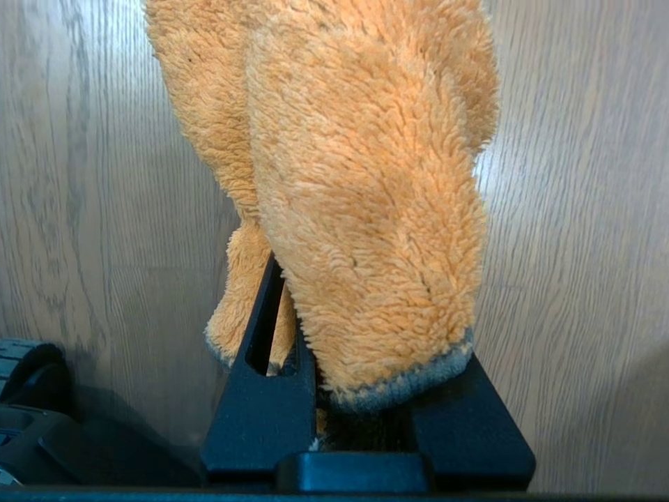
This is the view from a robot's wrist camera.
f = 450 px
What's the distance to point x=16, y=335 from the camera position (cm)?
about 54.2 centimeters
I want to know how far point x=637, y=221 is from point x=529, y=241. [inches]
about 4.9 inches
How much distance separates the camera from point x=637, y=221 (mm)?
about 542 millimeters
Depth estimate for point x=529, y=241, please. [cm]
about 54.0 centimeters
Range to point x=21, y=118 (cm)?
about 49.8 centimeters
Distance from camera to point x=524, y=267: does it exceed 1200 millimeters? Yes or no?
no
